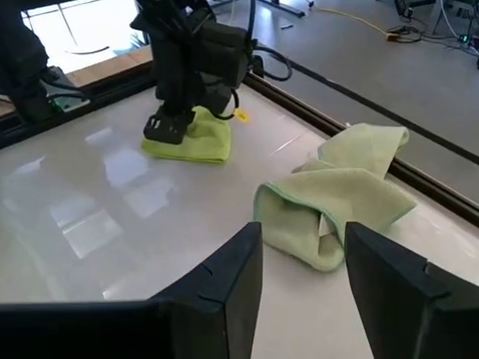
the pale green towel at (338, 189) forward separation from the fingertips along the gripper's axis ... 0.319 m
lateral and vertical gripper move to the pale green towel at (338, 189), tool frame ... 0.073 m to the right, 0.113 m down
